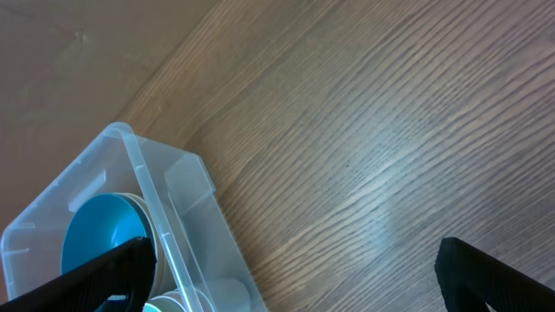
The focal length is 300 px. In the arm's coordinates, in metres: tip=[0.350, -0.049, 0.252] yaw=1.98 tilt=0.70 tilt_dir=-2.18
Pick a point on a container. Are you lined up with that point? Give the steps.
Container: at (156, 173)
Going straight down, the gripper lands at: (385, 209)
Gap right in the picture ≈ -0.244 m
Gap up in the picture ≈ 0.038 m
Picture right, in the arm's axes = (cos(yaw), sin(yaw)) = (cos(1.98), sin(1.98)) = (-0.398, 0.917)
Picture up, in the arm's axes = (-sin(yaw), cos(yaw)) = (-0.917, -0.398)
Move = gap right · picture right + gap up · picture up = -0.244 · (-0.398, 0.917) + 0.038 · (-0.917, -0.398) = (0.062, -0.239) m
Target = tip + move = (0.350, -0.049) + (0.062, -0.239) = (0.412, -0.288) m
Distance to move = √(0.062² + (-0.239)²) = 0.247 m
Lined up (within 0.02 m)? 0.247 ≥ 0.02, so no
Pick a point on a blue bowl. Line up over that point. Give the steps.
Blue bowl: at (108, 220)
Going straight down, the gripper lands at: (385, 209)
Gap right in the picture ≈ -0.382 m
Gap up in the picture ≈ -0.026 m
Picture right, in the arm's axes = (cos(yaw), sin(yaw)) = (cos(1.98), sin(1.98)) = (-0.398, 0.917)
Picture up, in the arm's axes = (-sin(yaw), cos(yaw)) = (-0.917, -0.398)
Move = gap right · picture right + gap up · picture up = -0.382 · (-0.398, 0.917) + (-0.026) · (-0.917, -0.398) = (0.176, -0.340) m
Target = tip + move = (0.350, -0.049) + (0.176, -0.340) = (0.526, -0.389) m
Distance to move = √(0.176² + (-0.340)²) = 0.383 m
Lined up before moving (within 0.02 m)? 0.383 ≥ 0.02, so no
